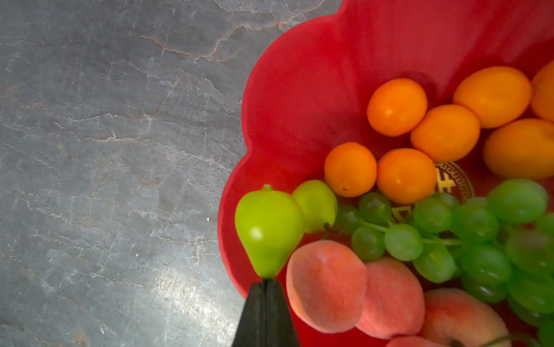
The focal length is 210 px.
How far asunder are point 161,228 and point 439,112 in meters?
0.22

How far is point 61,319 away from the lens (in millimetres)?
191

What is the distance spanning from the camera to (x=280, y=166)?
14.0 centimetres

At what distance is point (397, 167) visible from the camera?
132 mm

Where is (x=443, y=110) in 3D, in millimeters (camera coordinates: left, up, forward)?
(-97, 35, 131)

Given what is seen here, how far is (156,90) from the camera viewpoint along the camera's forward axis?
0.19 metres

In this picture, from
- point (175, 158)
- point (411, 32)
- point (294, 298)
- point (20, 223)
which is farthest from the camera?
point (20, 223)

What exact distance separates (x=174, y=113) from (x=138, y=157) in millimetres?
51

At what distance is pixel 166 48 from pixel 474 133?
0.788 feet

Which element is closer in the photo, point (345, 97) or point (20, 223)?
point (345, 97)

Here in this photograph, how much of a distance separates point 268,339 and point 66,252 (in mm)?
241

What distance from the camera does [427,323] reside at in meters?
0.12

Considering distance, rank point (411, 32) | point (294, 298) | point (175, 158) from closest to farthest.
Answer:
point (294, 298) < point (411, 32) < point (175, 158)

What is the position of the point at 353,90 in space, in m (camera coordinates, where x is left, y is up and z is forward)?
(-0.053, 0.054, 0.151)

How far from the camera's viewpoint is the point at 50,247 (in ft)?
0.65

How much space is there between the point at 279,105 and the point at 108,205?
0.597 ft

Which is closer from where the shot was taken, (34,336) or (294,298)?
(294,298)

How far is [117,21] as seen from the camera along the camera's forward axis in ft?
0.66

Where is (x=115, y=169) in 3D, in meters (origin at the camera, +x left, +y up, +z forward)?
(0.152, 0.004, 0.192)

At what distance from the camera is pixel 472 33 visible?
0.13 metres

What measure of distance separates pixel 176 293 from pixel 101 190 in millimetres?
114

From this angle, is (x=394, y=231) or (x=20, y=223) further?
(x=20, y=223)

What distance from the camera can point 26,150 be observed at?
8.24 inches
